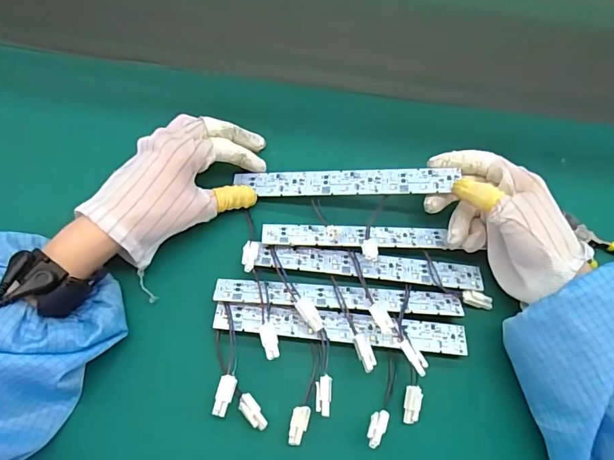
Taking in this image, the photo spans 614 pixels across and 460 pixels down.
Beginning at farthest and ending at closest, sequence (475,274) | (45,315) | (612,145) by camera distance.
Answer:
(612,145) > (475,274) > (45,315)

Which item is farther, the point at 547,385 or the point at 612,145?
the point at 612,145

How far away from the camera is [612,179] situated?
0.813 m

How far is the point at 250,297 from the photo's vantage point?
353 millimetres

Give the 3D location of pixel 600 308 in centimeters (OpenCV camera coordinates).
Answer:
(18.9, 5.1, 29.5)

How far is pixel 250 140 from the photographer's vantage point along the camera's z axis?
417 mm

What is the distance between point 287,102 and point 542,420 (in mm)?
421

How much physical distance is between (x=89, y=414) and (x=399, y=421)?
0.732 ft

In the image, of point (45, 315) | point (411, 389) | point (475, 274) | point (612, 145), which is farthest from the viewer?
point (612, 145)

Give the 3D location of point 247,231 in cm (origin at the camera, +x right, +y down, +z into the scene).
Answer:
(-5.1, 0.1, 39.4)

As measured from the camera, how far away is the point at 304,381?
0.343m

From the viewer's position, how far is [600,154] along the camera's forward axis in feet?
2.706

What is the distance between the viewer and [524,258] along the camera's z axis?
1.106 feet

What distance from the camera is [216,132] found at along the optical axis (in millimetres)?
392

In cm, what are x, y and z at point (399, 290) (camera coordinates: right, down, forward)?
(7.4, 4.8, 36.9)

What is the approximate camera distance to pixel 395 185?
384 mm

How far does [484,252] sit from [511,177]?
0.063 metres

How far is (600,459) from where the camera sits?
0.326 metres

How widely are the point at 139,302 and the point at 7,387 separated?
9.9cm

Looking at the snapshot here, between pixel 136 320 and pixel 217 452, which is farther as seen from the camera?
pixel 136 320

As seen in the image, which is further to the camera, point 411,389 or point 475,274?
point 475,274

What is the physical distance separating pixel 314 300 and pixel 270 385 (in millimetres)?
70

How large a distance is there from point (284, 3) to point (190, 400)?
46.7 cm
